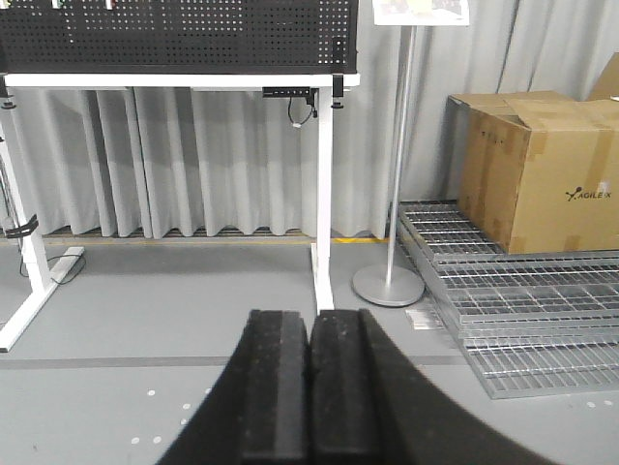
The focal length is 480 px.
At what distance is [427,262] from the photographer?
1775 millimetres

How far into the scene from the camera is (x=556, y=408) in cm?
130.7

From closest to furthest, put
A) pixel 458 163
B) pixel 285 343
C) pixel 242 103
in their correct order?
pixel 285 343, pixel 242 103, pixel 458 163

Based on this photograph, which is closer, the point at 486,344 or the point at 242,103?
the point at 486,344

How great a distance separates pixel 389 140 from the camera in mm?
2075

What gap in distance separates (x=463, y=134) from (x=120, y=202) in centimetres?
158.8

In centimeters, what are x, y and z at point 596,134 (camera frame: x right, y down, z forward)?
(91.5, -26.4, 153.6)

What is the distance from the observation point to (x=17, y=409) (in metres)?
1.298

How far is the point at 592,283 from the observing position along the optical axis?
5.505 ft

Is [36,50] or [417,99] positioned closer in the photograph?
[36,50]

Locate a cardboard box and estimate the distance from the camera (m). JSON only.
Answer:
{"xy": [537, 170], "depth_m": 1.574}

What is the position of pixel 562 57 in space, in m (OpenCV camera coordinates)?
(1.114, -0.699, 2.118)

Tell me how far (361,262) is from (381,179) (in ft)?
1.246

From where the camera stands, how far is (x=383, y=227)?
223.3 cm

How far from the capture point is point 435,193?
238.3 centimetres

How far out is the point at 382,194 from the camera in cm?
217.2

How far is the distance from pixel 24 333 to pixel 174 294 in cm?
49.2

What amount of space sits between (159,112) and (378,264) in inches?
43.42
